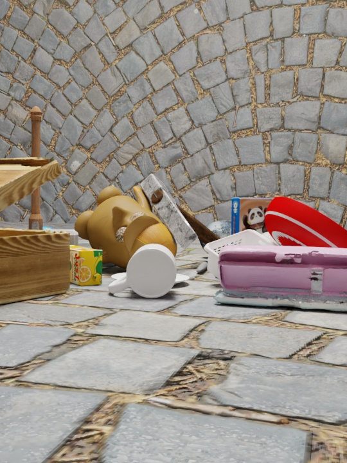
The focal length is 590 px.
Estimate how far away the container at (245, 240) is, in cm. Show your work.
Edge pixels: (207, 270), (270, 234)
Actual span ≈ 12.4 cm
Apparent span = √((270 - 207)² + (270 - 234)²) = 73 px
Distance from the camera = focal length · actual span / apparent span = 590 · 12.4 / 73 = 100.2 cm
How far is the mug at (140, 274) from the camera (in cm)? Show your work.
Edge pixels: (112, 275), (177, 275)
Actual span ≈ 10.0 cm
Apparent span = 177 - 112 = 65 px
Distance from the camera = focal length · actual span / apparent span = 590 · 10.0 / 65 = 90.8 cm
